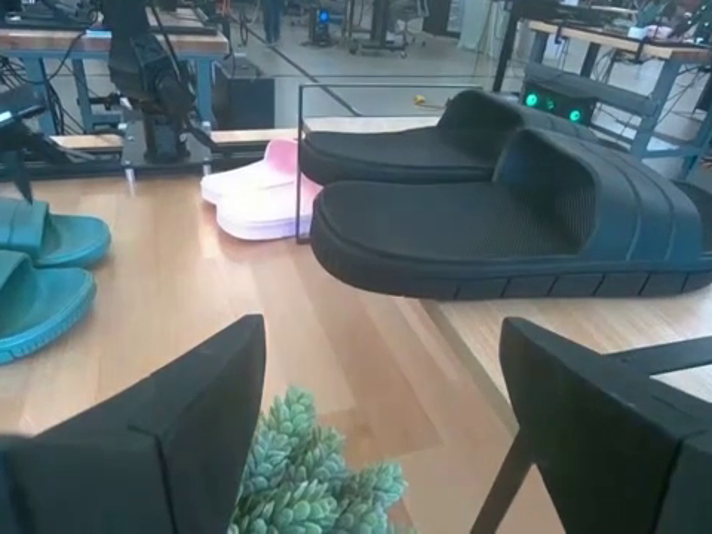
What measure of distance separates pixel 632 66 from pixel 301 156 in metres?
3.983

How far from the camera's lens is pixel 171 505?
6.3cm

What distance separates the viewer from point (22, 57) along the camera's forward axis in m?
1.681

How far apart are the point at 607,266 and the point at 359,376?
21.9cm

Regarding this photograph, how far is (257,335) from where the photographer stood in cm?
10.0

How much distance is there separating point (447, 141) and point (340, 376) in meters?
0.209

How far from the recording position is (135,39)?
1.983 feet

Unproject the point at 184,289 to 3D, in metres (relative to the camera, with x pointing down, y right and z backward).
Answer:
(0.023, -0.174, -0.484)

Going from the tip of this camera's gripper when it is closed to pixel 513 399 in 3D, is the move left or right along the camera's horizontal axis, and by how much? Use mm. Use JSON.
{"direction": "right", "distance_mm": 26}

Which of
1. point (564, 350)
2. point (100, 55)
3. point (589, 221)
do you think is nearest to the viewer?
point (564, 350)

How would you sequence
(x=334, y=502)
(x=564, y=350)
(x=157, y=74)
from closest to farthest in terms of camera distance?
(x=564, y=350) < (x=334, y=502) < (x=157, y=74)

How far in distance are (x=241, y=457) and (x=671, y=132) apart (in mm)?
4503

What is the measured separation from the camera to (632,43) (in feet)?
10.808

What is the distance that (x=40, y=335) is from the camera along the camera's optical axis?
374 millimetres

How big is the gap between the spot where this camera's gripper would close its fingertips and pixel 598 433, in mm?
47

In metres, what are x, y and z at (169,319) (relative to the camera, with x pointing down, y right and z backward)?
(0.049, -0.174, -0.443)

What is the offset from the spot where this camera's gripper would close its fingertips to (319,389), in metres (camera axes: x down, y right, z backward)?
(0.081, -0.037, -0.281)

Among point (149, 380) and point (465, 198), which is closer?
point (149, 380)

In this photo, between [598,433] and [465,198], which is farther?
[465,198]

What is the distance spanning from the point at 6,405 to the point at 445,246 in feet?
1.103

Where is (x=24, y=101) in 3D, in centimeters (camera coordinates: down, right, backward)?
(-15.5, -31.1, -43.6)

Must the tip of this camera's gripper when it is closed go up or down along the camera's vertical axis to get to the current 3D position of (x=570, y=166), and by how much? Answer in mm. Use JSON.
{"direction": "up", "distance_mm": 77}

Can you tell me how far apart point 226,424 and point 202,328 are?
376 millimetres

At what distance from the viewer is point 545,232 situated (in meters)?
0.266

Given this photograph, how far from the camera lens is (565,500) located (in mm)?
83

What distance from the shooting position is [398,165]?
31.9cm

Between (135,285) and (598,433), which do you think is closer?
(598,433)
